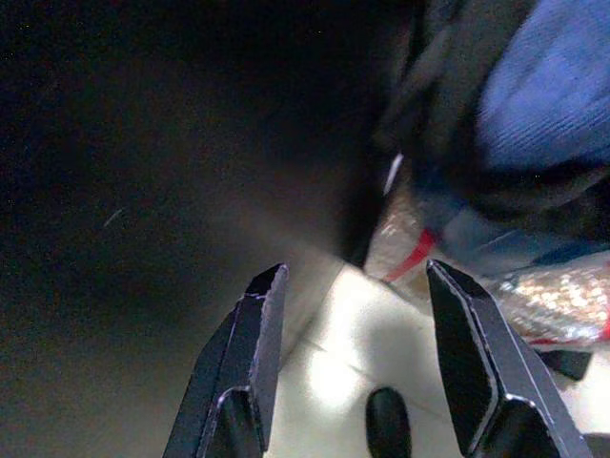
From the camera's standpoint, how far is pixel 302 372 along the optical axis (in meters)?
0.648

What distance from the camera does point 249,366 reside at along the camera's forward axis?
72 millimetres

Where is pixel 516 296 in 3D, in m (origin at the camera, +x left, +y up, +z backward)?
(-0.230, -0.074, -0.427)

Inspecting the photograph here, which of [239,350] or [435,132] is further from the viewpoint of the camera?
[435,132]

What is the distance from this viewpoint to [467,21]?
132 mm

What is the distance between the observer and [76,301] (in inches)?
3.96

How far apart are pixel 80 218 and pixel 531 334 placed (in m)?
0.555

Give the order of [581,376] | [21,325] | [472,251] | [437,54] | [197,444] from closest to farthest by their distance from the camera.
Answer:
[197,444] → [21,325] → [437,54] → [472,251] → [581,376]

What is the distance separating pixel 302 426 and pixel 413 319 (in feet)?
0.835

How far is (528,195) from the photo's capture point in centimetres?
12.9

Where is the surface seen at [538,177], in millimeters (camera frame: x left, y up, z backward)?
(-72, 16, -121)

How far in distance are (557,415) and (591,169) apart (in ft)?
0.247

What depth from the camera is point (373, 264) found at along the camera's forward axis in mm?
644

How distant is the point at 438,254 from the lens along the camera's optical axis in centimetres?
44.0

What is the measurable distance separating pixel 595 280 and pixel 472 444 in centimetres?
42.4

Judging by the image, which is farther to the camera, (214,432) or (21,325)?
(21,325)

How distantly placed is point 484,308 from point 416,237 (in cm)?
36.8

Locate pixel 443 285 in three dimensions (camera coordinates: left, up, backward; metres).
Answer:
(-0.035, -0.014, -0.099)

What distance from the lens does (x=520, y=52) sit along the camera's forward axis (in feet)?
0.376

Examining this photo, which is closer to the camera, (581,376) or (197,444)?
(197,444)

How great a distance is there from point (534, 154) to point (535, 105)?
1.4 centimetres

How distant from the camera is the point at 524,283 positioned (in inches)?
16.41

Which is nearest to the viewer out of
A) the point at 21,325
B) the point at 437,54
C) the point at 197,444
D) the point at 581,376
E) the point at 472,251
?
the point at 197,444
